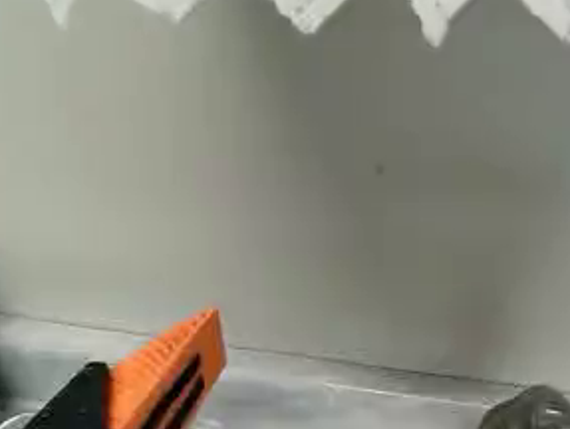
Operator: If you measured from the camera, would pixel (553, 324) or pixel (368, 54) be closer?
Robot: Should be pixel (368, 54).
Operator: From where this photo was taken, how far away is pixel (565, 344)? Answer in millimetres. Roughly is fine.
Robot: Roughly 335 mm from the viewpoint.
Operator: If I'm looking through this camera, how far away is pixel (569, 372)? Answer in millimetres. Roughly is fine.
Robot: Looks like 349 mm.
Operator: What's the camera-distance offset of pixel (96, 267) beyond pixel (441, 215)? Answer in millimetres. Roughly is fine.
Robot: The gap is 163 mm.
